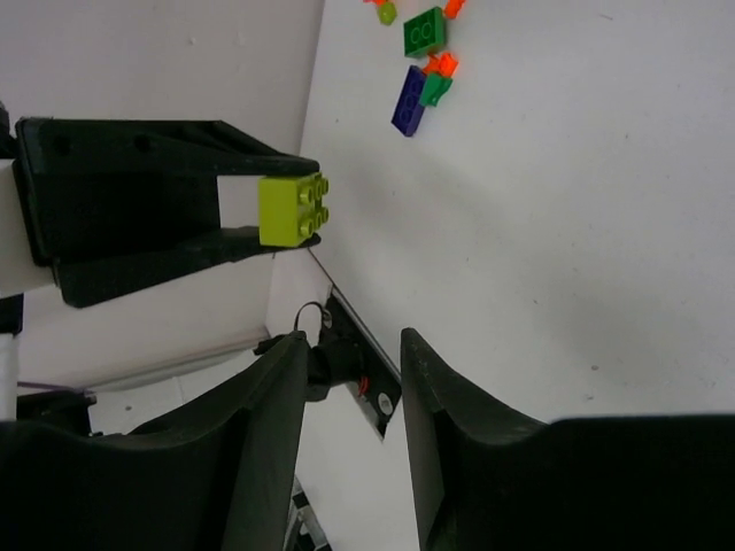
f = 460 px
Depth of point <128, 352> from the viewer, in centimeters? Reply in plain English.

In this image, the depth of point <128, 352> is roughly 82.3 centimeters.

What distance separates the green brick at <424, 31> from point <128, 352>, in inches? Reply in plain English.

The green brick at <424, 31> and point <128, 352> are 28.9 inches apart.

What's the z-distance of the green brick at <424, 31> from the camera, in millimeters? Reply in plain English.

Looking through the camera, the green brick at <424, 31> is about 419 millimeters away.

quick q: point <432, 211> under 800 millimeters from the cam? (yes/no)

Yes

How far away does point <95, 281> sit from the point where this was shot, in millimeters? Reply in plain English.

The camera is separated from point <95, 281> by 213 millimeters.

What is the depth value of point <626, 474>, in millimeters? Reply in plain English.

In camera coordinates, point <626, 474> has a depth of 31 millimeters.

